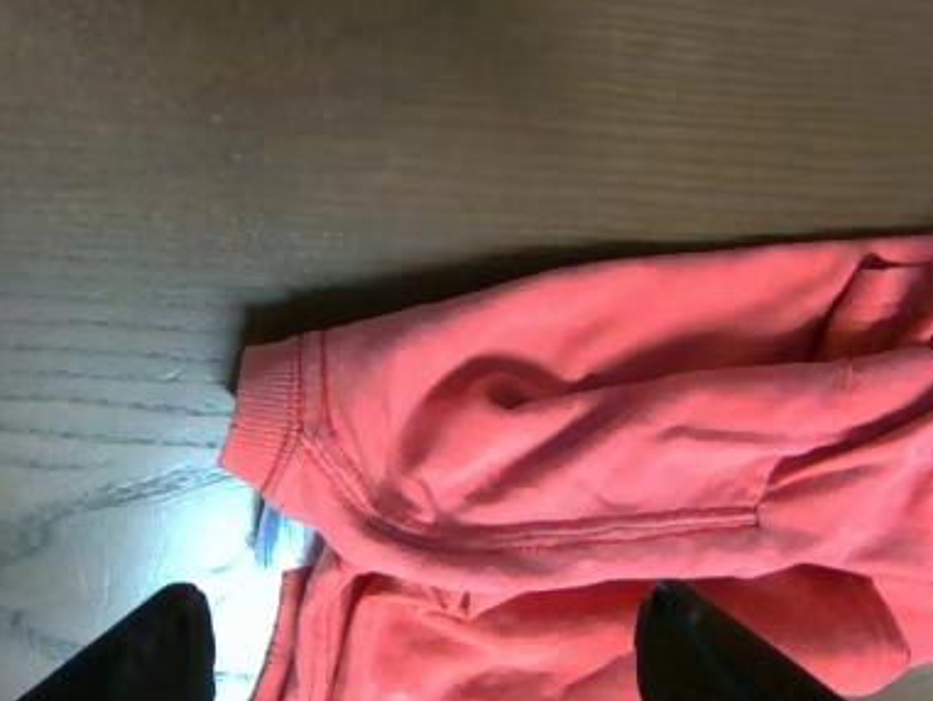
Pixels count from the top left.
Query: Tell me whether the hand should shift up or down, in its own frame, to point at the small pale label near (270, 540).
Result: down
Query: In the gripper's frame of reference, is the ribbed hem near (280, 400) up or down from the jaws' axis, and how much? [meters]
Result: down 0.035
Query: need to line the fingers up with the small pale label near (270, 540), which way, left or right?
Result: left
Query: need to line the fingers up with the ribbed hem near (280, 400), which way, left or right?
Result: left
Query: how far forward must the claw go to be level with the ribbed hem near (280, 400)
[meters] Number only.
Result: 0.111
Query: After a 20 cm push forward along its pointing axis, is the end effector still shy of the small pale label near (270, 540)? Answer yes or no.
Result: No
